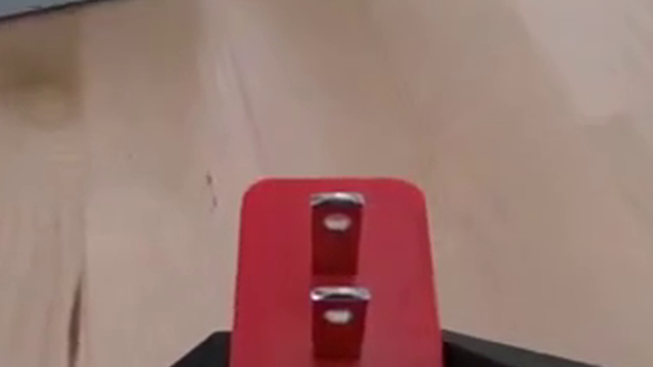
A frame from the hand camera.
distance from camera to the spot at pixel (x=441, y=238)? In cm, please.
17.5 centimetres
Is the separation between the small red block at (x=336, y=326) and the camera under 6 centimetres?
No
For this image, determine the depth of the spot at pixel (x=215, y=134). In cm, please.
19.5 centimetres
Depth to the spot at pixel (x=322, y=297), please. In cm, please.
7.8 centimetres
